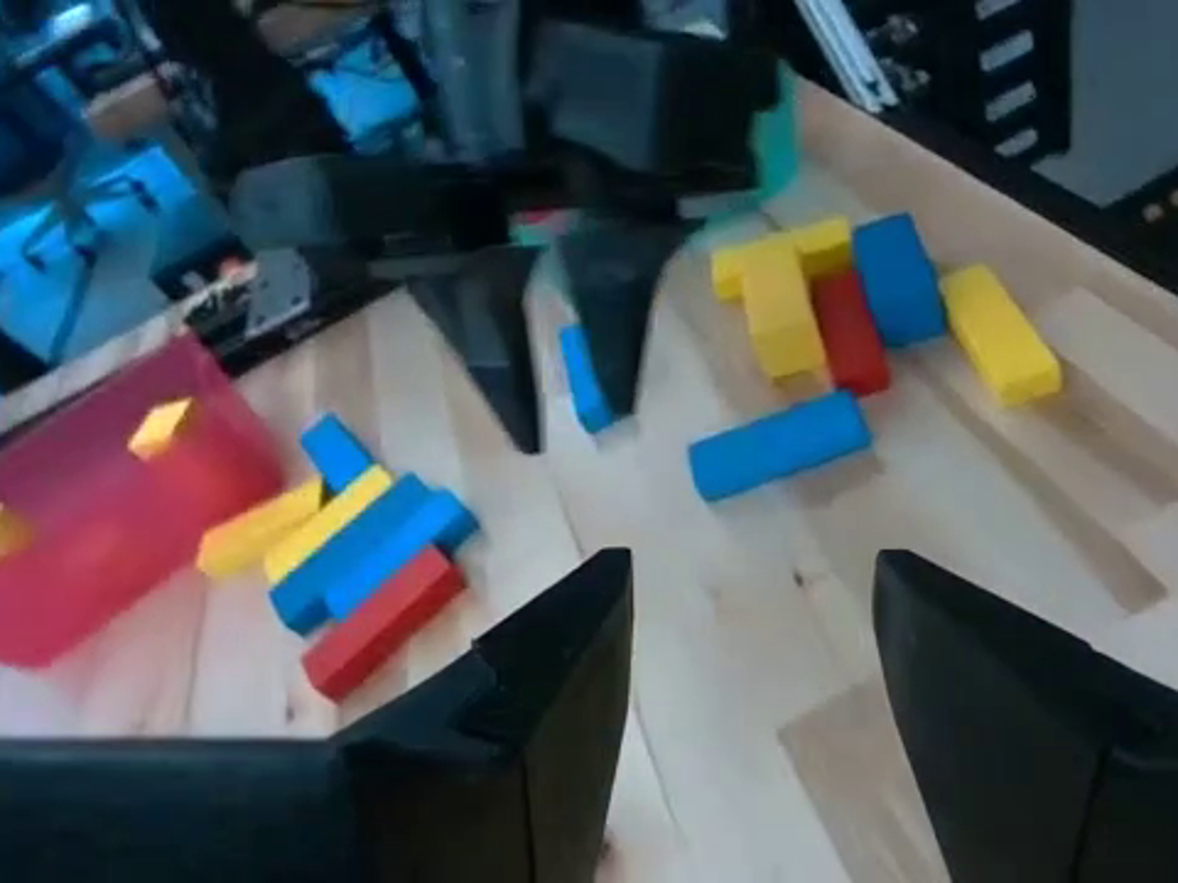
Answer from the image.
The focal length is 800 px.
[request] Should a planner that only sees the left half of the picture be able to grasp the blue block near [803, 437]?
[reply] No
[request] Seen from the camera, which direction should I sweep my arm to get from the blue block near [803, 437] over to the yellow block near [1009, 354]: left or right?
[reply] Right
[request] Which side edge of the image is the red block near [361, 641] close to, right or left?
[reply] Left
